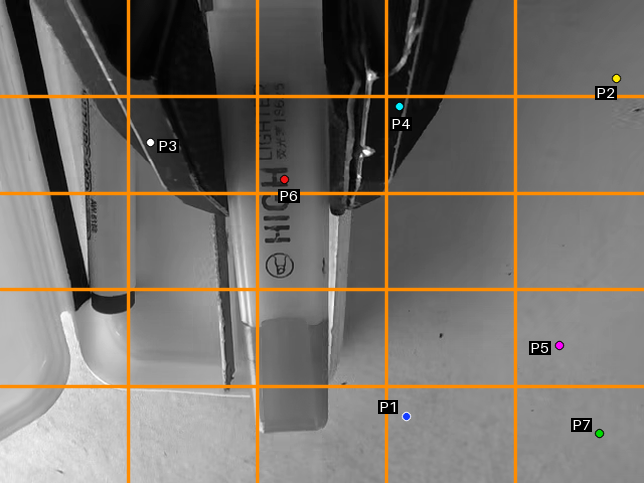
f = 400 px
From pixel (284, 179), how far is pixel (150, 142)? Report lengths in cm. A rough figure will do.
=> 3 cm
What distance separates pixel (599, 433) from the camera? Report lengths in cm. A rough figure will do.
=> 15 cm
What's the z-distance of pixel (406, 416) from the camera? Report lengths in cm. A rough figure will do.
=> 15 cm
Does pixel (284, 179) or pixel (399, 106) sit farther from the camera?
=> Pixel (284, 179)
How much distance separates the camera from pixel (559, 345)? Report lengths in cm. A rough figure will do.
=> 14 cm
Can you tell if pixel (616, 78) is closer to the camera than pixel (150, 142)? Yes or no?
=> No
